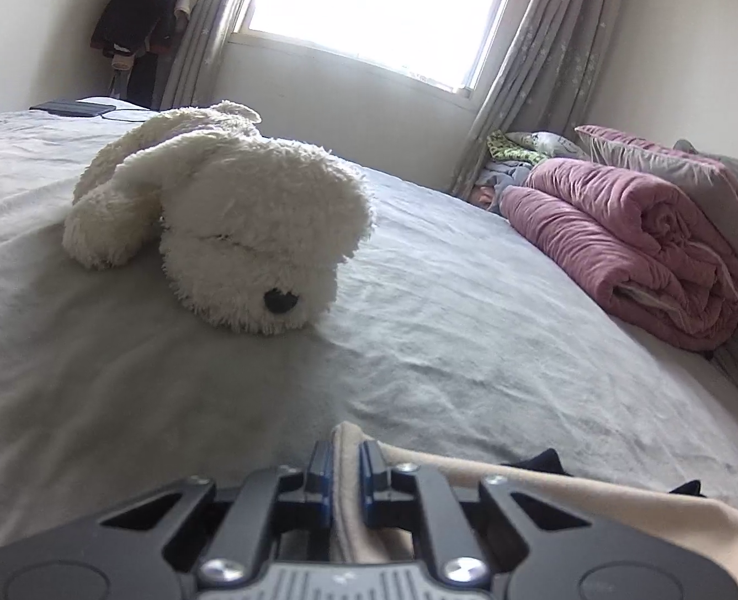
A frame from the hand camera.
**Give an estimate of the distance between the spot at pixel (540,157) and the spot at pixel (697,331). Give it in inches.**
41.9

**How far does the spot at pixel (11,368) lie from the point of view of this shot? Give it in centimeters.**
13.1

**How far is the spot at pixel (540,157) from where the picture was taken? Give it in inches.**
61.8

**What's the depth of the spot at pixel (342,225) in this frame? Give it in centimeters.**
23.8

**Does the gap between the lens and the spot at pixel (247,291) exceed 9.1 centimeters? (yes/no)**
Yes.

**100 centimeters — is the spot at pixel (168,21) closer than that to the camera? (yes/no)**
No.

